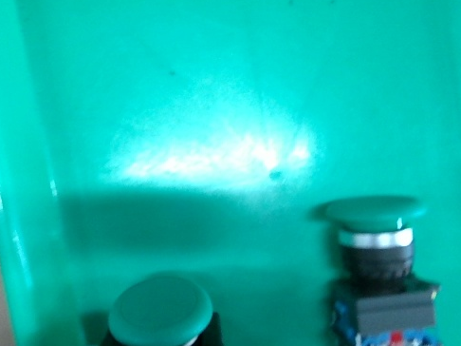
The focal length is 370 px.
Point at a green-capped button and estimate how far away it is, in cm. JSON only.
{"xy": [164, 311], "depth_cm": 13.4}
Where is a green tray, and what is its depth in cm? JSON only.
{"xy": [170, 123], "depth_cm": 17.7}
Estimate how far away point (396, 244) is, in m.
0.153
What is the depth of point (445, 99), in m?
0.177
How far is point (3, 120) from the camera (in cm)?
16.1
